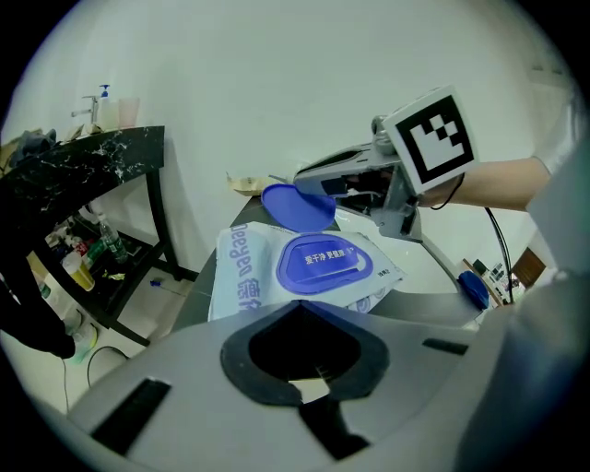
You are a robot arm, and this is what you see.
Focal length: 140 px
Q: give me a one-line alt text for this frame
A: A handheld gripper with a square black-and-white marker is next to a wipes pack in a white-walled room.
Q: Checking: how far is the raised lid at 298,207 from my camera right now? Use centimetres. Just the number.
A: 18.4
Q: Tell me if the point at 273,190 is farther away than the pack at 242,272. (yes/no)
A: Yes.
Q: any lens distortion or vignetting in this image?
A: Yes, it's a wide fisheye view with strong curvature and black corners.
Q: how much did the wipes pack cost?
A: Can't tell from the photo.
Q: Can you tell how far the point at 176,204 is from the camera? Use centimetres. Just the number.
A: 46.9
